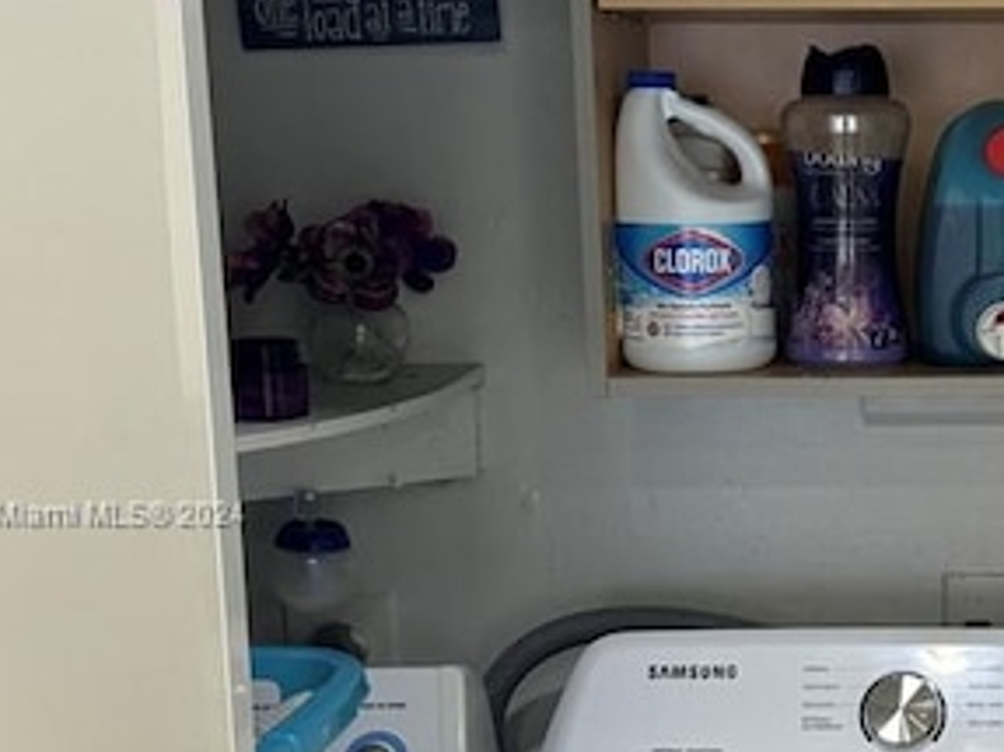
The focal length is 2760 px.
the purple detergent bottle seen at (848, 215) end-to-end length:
0.3 meters
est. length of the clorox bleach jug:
0.3 meters
